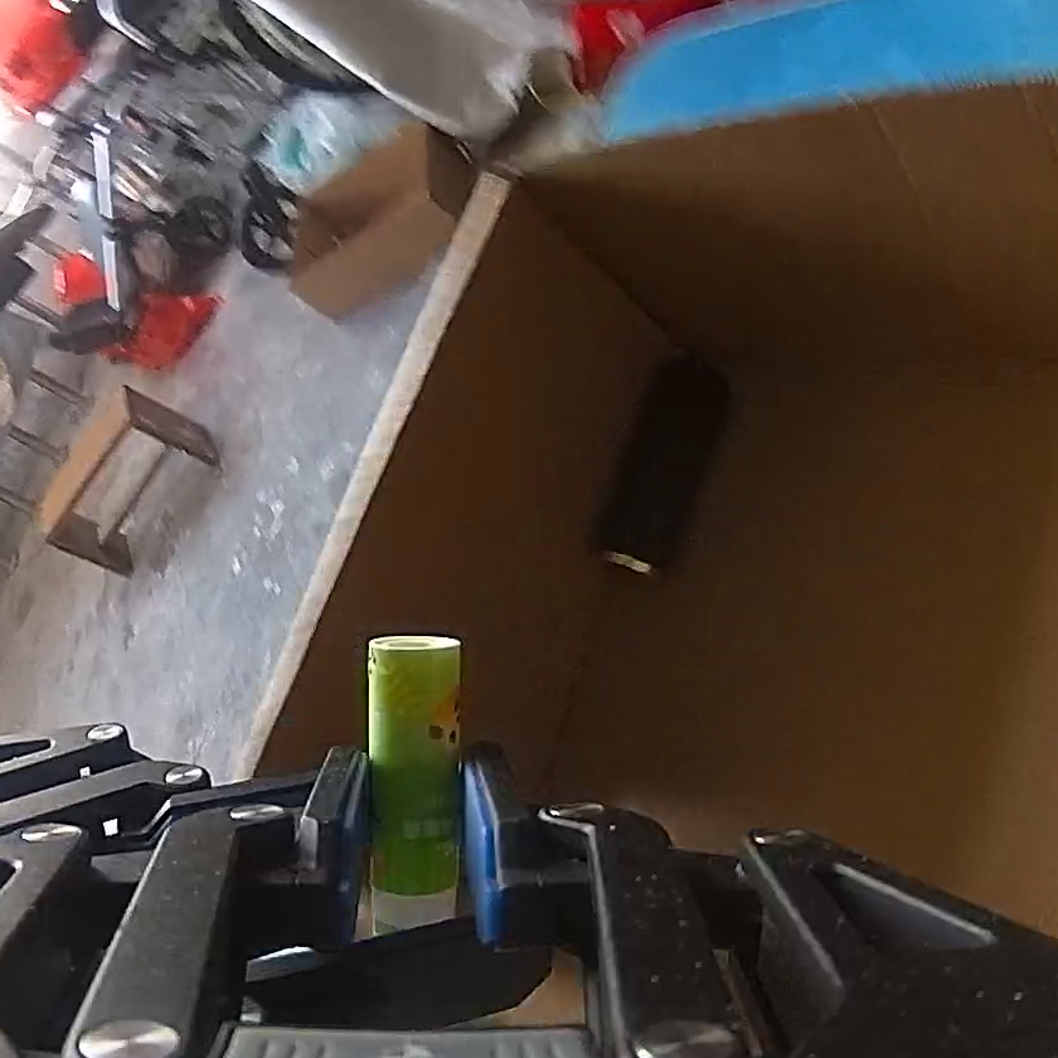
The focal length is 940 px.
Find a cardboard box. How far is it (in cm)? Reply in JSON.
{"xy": [404, 236], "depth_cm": 138.1}
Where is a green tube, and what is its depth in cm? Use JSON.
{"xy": [411, 673], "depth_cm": 12.5}
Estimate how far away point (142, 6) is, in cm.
144.2
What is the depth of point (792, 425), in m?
0.325
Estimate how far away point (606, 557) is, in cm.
34.8
